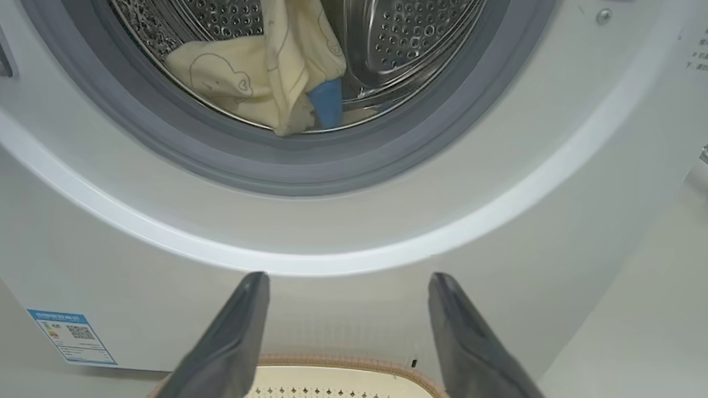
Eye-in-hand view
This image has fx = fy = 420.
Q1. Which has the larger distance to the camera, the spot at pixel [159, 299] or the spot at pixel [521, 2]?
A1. The spot at pixel [159, 299].

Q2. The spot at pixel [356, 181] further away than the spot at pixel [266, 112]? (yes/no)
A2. No.

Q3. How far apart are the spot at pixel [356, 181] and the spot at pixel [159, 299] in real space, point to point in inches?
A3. 9.5 inches.

